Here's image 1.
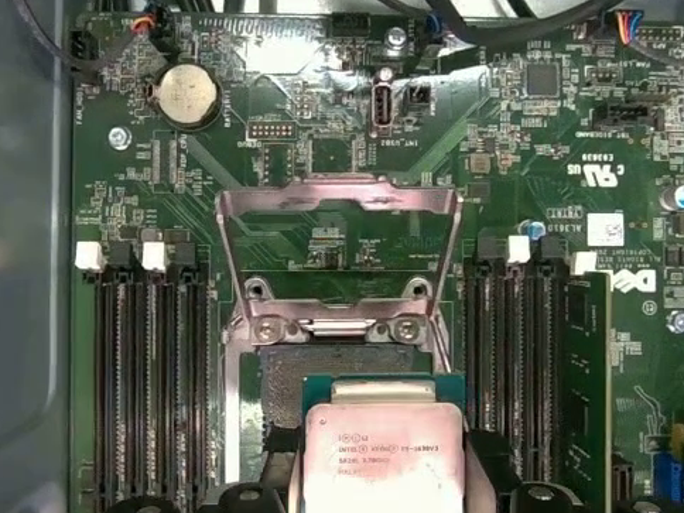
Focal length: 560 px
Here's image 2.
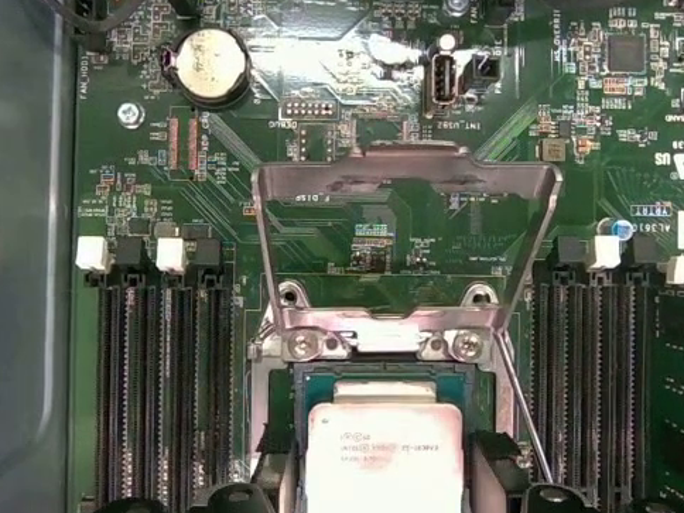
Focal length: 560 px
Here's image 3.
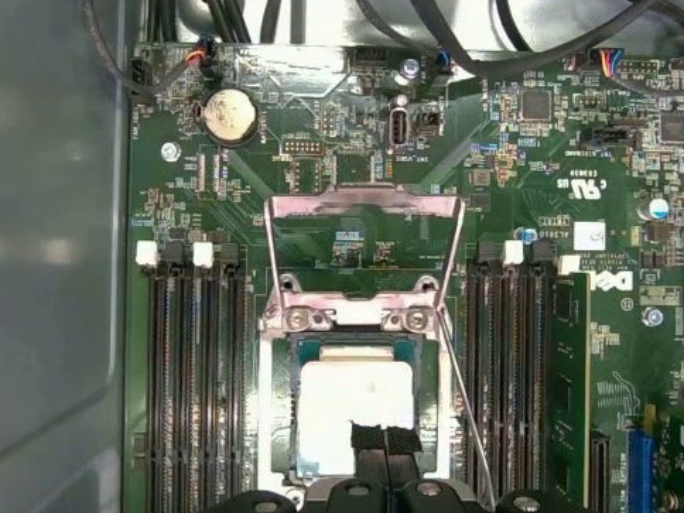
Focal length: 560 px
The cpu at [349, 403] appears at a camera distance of 21.6 cm.
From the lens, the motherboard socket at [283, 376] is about 22.2 cm away.
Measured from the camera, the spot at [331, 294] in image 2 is 16.4 cm away.
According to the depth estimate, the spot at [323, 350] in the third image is 21.7 cm from the camera.
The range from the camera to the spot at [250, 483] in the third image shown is 22.4 cm.
